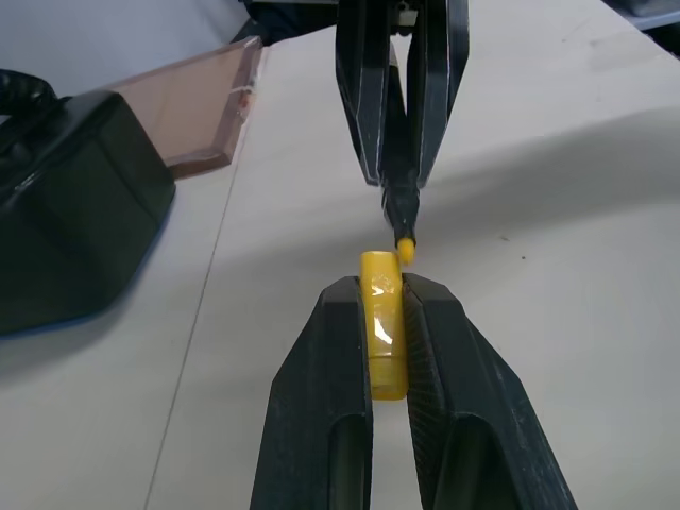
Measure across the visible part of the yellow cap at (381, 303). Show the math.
True size: about 3.2 cm
Edges: (379, 251), (387, 400)
Size in the image = sqrt((387 - 379)^2 + (400 - 251)^2) = 149 px
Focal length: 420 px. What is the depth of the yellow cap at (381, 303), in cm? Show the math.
Distance = focal length * true size / size in the image = 420 * 3.2 / 149 = 9.0 cm
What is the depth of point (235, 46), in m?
0.64
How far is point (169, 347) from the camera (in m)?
0.28
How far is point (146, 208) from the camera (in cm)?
35.0
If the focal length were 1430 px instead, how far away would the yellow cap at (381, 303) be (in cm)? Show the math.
Distance = focal length * true size / size in the image = 1430 * 3.2 / 149 = 30.7 cm
